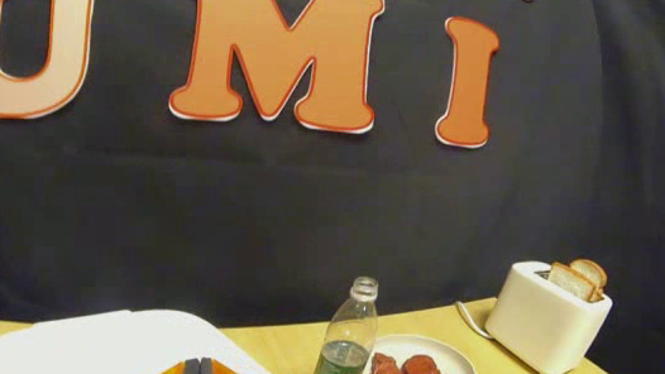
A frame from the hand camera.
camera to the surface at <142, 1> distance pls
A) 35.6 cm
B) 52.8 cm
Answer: B) 52.8 cm
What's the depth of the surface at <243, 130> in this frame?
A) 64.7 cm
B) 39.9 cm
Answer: A) 64.7 cm
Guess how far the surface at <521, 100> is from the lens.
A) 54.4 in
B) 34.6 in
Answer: B) 34.6 in
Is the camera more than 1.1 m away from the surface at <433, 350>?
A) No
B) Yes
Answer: A) No
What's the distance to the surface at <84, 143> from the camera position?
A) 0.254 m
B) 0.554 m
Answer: B) 0.554 m
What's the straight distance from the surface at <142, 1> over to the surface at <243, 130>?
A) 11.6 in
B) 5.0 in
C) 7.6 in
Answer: A) 11.6 in
